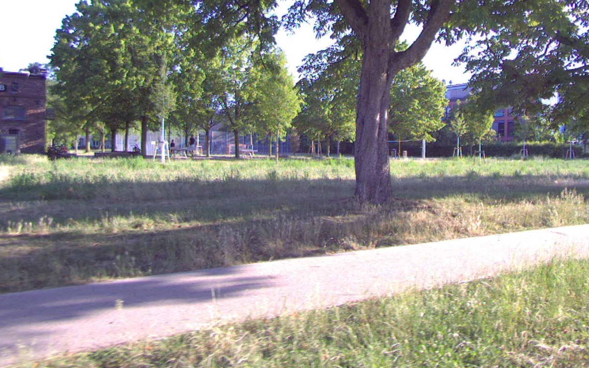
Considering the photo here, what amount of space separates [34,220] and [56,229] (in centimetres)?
45

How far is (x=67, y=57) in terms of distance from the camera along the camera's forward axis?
27.4m

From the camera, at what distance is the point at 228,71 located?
30.7 m

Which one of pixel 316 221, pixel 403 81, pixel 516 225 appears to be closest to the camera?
pixel 316 221

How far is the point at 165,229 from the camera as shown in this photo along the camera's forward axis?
22.5 ft

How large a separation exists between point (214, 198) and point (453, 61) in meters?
9.20

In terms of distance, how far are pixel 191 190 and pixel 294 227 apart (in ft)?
13.9

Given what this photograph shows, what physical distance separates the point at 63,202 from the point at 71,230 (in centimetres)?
284

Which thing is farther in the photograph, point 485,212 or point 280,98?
point 280,98

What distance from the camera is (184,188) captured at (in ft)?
35.2

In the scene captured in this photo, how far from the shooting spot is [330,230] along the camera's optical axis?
23.8ft

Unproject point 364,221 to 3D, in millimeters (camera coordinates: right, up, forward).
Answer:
(1151, -574, 7659)

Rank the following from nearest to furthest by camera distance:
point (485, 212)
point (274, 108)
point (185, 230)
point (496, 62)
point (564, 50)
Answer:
point (185, 230) < point (485, 212) < point (564, 50) < point (496, 62) < point (274, 108)

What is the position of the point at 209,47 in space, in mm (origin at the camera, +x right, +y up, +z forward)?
(-2190, 3374, 11942)

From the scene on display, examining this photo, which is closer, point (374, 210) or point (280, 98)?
point (374, 210)

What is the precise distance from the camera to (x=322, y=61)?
13.5 meters

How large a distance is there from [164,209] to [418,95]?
3405 centimetres

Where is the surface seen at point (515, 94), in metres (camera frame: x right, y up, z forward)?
(8.42, 3.27, 17.34)

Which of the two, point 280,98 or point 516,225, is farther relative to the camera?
point 280,98

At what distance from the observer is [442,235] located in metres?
7.40

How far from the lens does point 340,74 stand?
1363 centimetres

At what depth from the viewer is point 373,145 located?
9087mm

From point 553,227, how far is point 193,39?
968 centimetres
